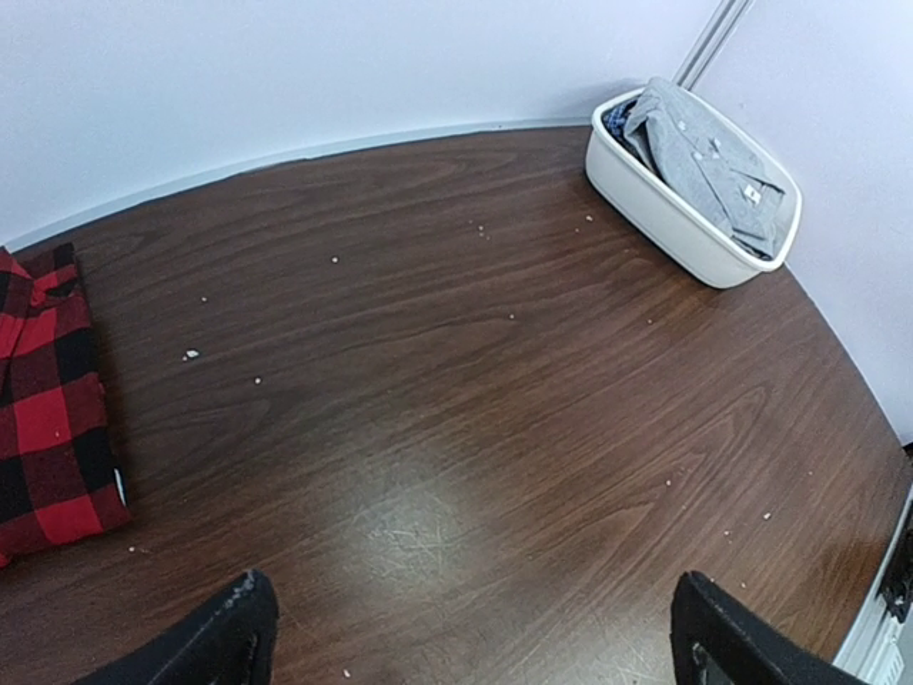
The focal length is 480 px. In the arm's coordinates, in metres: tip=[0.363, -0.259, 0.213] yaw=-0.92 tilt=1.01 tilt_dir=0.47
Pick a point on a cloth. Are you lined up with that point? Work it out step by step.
Cloth: at (59, 481)
Spot straight below the gripper: (382, 617)
Offset right in the picture ≈ -0.208 m
Offset up in the picture ≈ 0.043 m
Picture right, in the arm's axes = (cos(yaw), sin(yaw)) = (cos(-0.92), sin(-0.92)) = (0.606, -0.796)
Picture up, in the arm's axes = (-sin(yaw), cos(yaw)) = (0.796, 0.606)
Move = offset right × picture right + offset up × picture up = -0.208 × (0.606, -0.796) + 0.043 × (0.796, 0.606) = (-0.092, 0.192) m
New position = tip + move = (0.363, -0.259) + (-0.092, 0.192) = (0.271, -0.067) m
Distance to move = √((-0.092)² + 0.192²) = 0.213 m
Lined up (within 0.02 m)? 0.213 ≥ 0.02, so no
